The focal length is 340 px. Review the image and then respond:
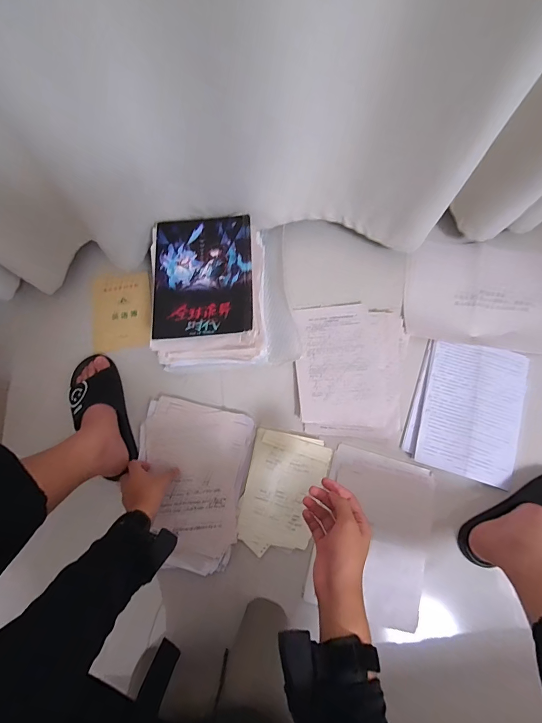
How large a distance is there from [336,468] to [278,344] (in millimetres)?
290

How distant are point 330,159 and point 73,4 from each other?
17.30 inches

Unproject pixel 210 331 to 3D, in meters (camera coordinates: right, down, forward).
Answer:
(-0.114, -0.056, 0.632)

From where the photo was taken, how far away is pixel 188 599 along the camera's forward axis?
2.065ft

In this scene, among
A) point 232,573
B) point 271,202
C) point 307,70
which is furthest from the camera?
point 271,202

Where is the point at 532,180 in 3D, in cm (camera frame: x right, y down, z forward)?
(47.9, -33.3, 61.9)

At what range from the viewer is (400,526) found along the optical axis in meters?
0.70

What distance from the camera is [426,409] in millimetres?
718

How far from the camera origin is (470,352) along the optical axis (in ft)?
2.46

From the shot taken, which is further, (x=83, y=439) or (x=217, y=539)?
(x=217, y=539)

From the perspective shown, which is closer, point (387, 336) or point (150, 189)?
point (150, 189)

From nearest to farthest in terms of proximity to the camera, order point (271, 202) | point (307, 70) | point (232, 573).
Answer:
point (307, 70), point (232, 573), point (271, 202)

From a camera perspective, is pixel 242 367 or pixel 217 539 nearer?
pixel 217 539

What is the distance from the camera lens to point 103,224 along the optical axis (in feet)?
2.32

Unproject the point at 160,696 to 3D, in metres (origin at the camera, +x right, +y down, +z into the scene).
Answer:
(-0.132, 0.401, 0.412)

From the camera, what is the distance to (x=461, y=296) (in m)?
0.79

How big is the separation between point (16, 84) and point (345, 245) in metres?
0.65

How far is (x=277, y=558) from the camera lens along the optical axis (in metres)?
0.67

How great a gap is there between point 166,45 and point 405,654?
1095 mm

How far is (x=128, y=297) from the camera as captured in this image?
816 millimetres

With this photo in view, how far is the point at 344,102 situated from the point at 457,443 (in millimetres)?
674

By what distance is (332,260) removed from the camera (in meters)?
0.81

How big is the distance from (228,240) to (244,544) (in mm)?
603
